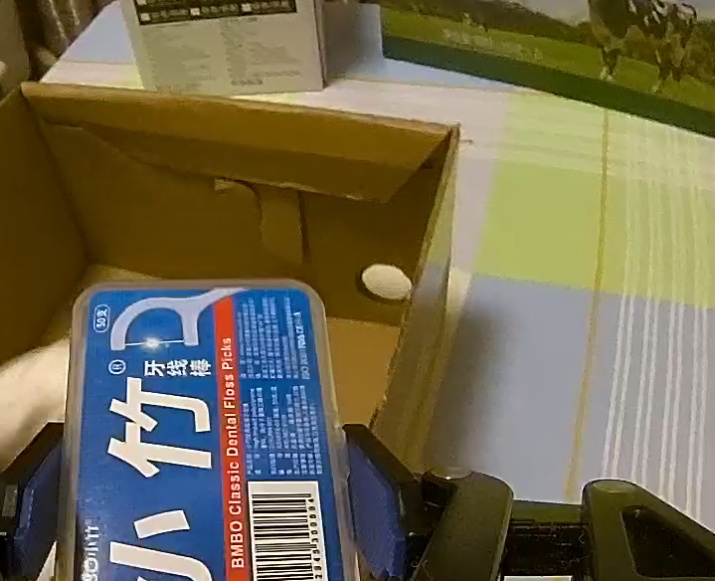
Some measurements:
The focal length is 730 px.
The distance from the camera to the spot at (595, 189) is 45 cm.
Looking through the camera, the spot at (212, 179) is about 33 cm away.
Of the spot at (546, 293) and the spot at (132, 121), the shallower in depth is the spot at (132, 121).
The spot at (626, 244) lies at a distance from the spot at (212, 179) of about 24 cm.
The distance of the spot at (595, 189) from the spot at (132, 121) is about 28 cm.
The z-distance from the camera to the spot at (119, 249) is 40 cm.
